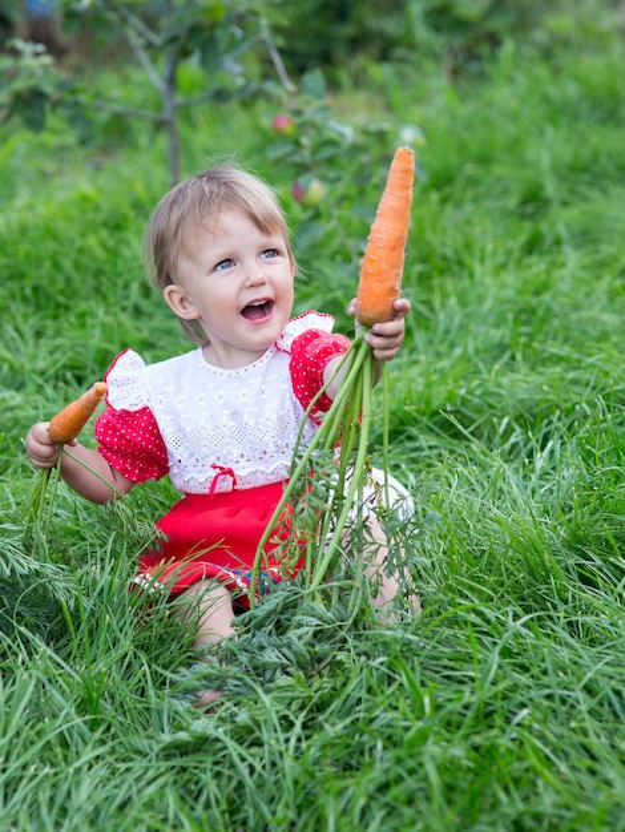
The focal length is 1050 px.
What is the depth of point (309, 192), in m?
3.582
